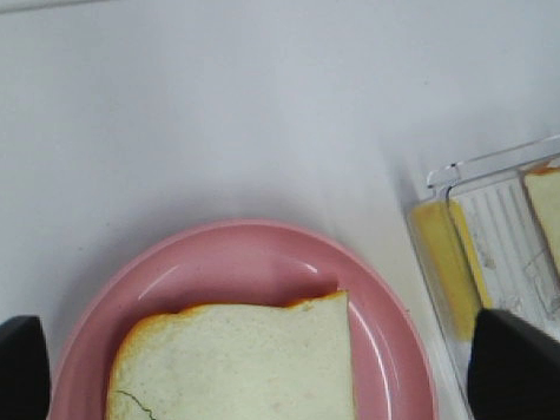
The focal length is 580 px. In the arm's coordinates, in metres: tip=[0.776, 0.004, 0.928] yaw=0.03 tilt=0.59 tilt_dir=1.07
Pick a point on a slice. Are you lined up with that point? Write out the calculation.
Slice: pixel (230, 404)
Going straight down, the gripper lands at: (128, 310)
Error right in the image ~ 0.052 m
Error up in the image ~ -0.047 m
Image right, in the arm's axes = (cos(yaw), sin(yaw)) = (cos(0.03), sin(0.03)) = (1.000, 0.030)
Image up, in the arm's axes = (-sin(yaw), cos(yaw)) = (-0.030, 1.000)
Move = error right * image right + error up * image up = 0.052 * (1.000, 0.030) + (-0.047) * (-0.030, 1.000) = (0.053, -0.045) m
New position = tip + move = (0.776, 0.004) + (0.053, -0.045) = (0.829, -0.041) m
Length of the move = sqrt(0.053**2 + (-0.045)**2) = 0.070 m
Lined up (within 0.02 m)? 0.070 >= 0.02, so no
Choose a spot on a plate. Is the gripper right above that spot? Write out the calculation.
Plate: pixel (264, 262)
Going straight down, the gripper lands at: (128, 310)
Error right in the image ~ 0.077 m
Error up in the image ~ 0.026 m
Image right, in the arm's axes = (cos(yaw), sin(yaw)) = (cos(0.03), sin(0.03)) = (1.000, 0.030)
Image up, in the arm's axes = (-sin(yaw), cos(yaw)) = (-0.030, 1.000)
Move = error right * image right + error up * image up = 0.077 * (1.000, 0.030) + 0.026 * (-0.030, 1.000) = (0.076, 0.028) m
New position = tip + move = (0.776, 0.004) + (0.076, 0.028) = (0.852, 0.032) m
Length of the move = sqrt(0.076**2 + 0.028**2) = 0.081 m
Lined up (within 0.02 m)? 0.081 >= 0.02, so no
